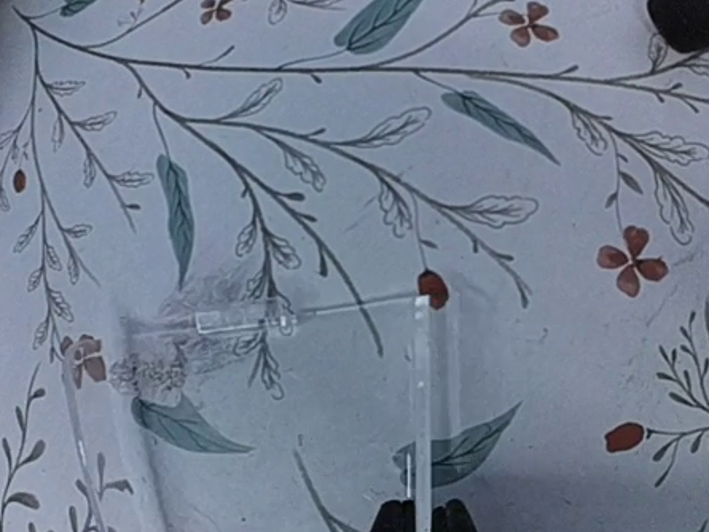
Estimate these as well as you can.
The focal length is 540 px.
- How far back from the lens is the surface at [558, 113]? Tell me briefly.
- It's about 111 mm away.
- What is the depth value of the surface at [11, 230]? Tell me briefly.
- Its depth is about 143 mm.
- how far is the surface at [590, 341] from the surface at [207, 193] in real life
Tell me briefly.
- 92 mm or so.
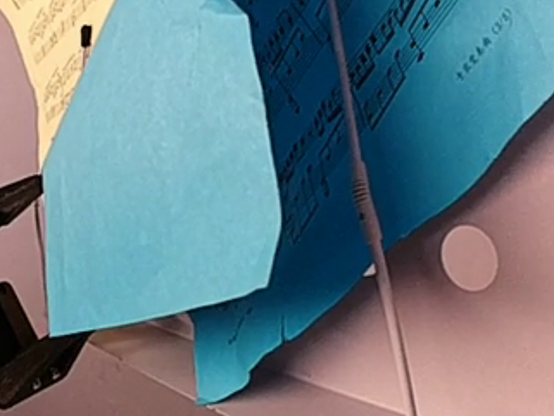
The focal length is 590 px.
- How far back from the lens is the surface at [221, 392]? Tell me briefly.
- It's about 222 mm away.
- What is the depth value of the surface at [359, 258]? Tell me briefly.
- Its depth is about 167 mm.
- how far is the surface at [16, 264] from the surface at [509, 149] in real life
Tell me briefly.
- 778 mm or so.
